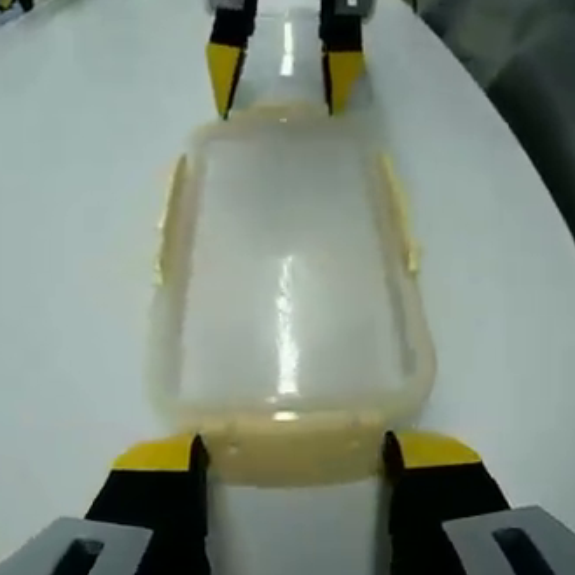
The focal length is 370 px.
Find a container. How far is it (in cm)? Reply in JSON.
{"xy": [290, 348], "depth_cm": 14.7}
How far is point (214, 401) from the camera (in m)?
0.135
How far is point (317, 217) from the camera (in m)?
0.185
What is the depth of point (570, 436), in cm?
11.9
